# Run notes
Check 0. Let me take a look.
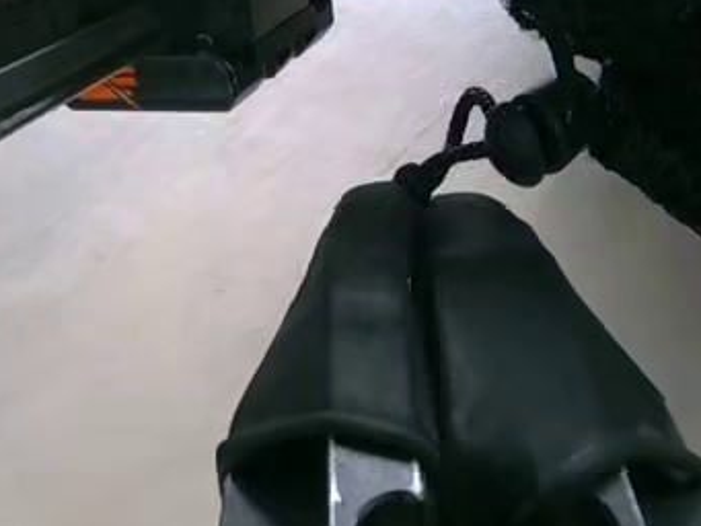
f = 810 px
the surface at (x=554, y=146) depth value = 4 in
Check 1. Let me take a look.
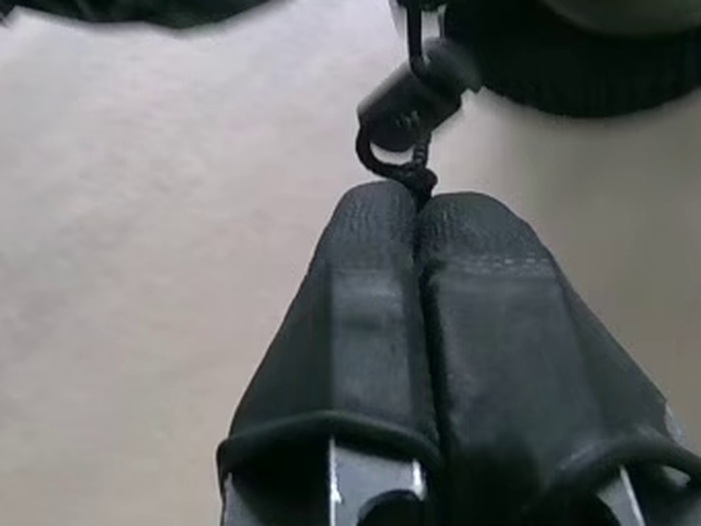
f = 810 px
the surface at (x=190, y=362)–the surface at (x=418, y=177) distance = 6 in
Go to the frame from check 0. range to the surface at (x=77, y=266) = 9 in
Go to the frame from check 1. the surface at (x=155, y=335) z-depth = 10 in
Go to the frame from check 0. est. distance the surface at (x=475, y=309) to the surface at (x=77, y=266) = 7 in
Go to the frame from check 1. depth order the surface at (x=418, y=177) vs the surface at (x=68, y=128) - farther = the surface at (x=68, y=128)
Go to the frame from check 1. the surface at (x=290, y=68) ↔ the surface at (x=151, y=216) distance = 3 in
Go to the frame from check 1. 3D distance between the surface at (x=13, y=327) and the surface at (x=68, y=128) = 4 in
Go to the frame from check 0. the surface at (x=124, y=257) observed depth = 9 in
